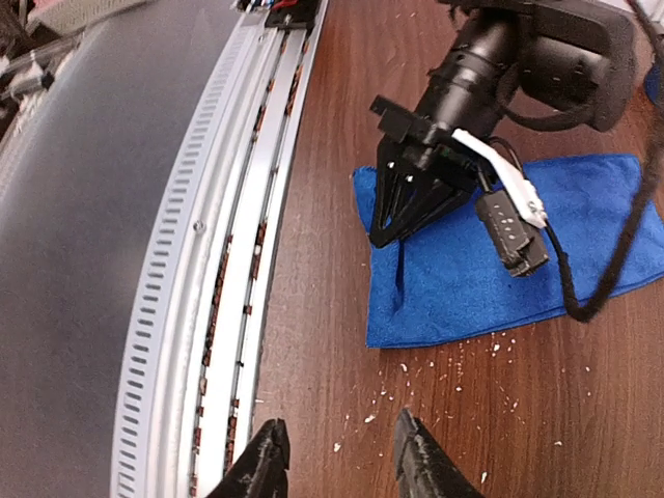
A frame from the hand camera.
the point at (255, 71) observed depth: 38.3 centimeters
